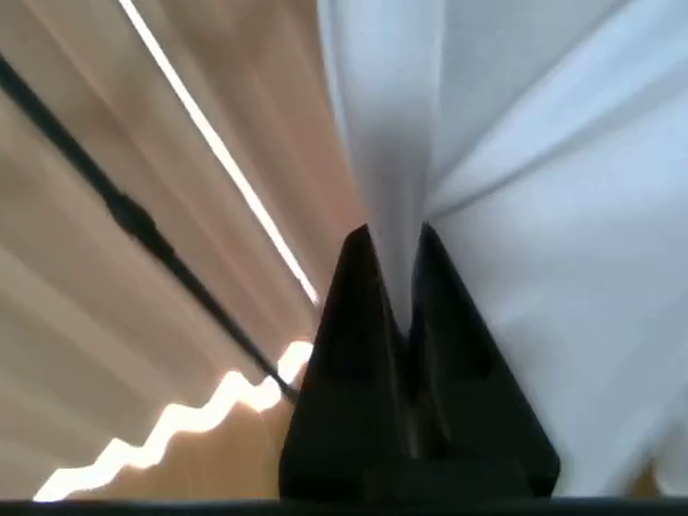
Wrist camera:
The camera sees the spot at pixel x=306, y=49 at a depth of 29.5 inches.
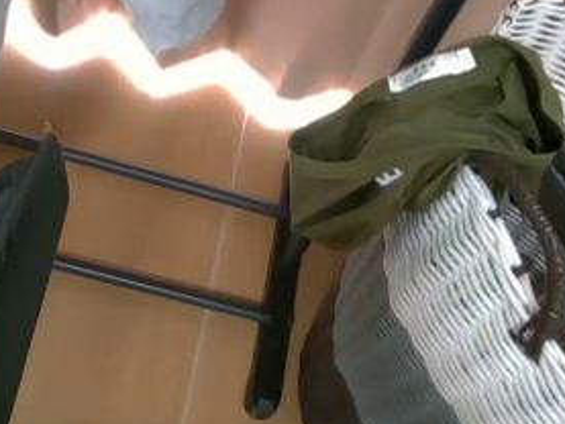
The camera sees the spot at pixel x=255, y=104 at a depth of 38.2 inches.
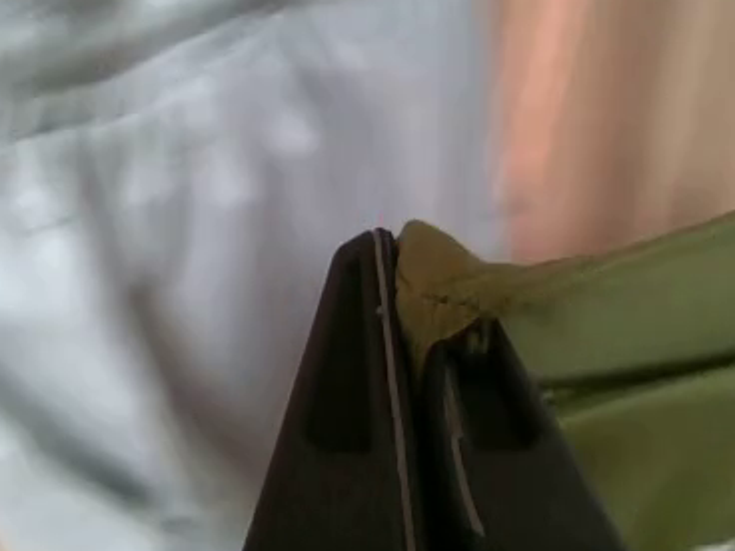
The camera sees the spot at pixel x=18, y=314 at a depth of 6.0 inches.
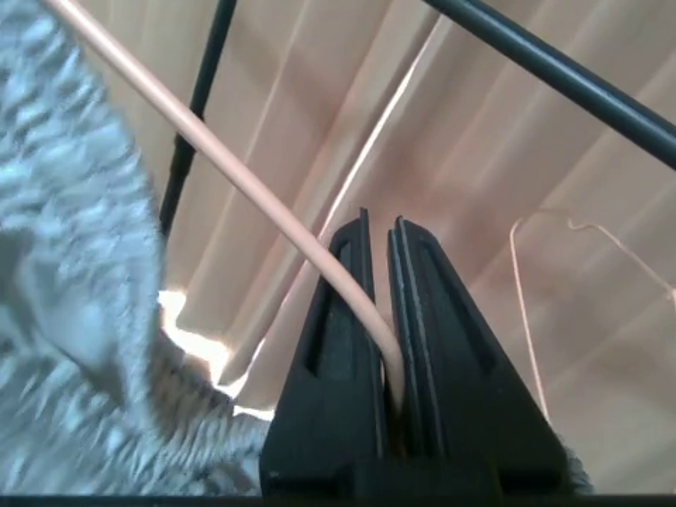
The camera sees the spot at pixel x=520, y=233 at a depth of 25.8 inches.
